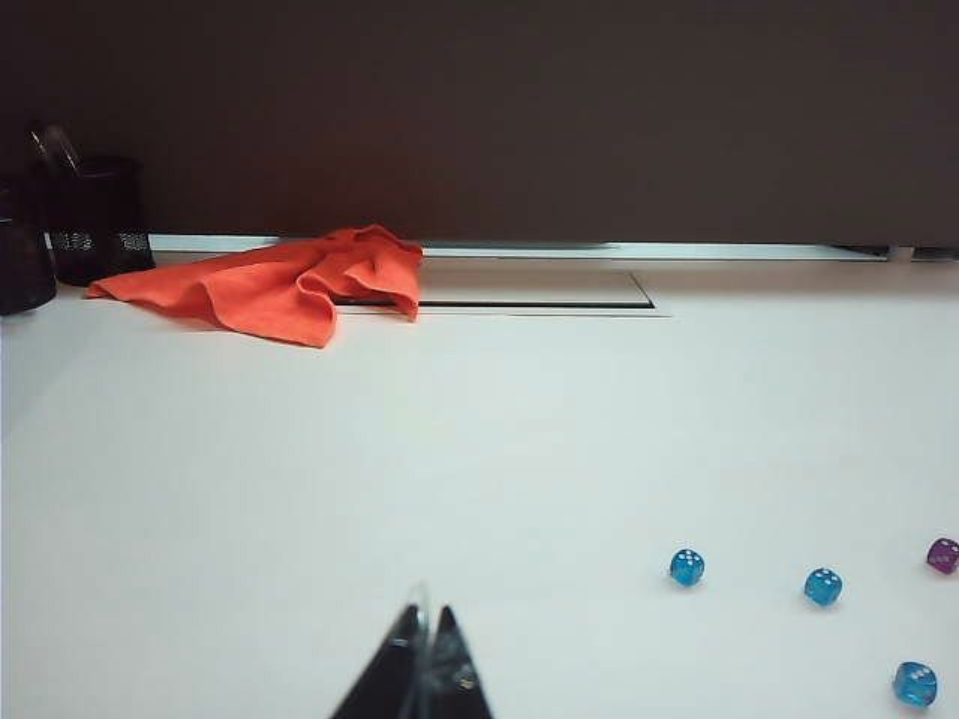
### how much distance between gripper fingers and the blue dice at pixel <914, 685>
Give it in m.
0.257

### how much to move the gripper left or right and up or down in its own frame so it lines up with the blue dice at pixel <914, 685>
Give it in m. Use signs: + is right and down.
[0.172, 0.159]

